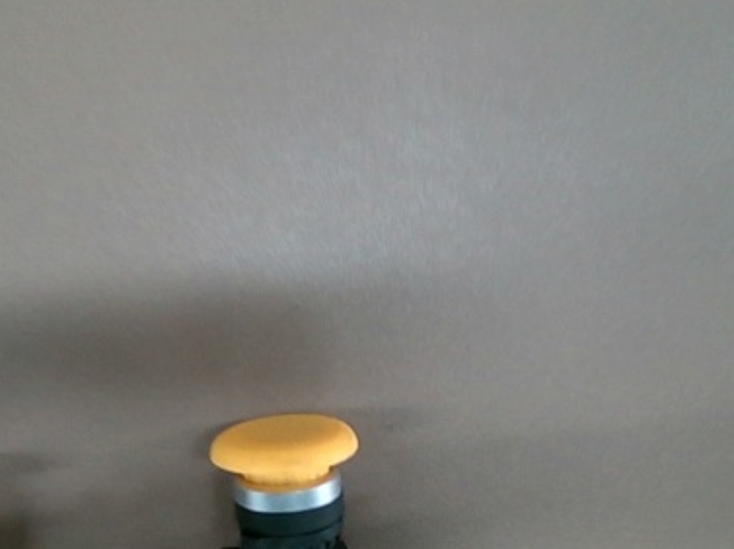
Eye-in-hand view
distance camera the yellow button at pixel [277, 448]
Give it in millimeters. ~204 mm
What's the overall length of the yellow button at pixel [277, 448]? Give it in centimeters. ~4.0 cm
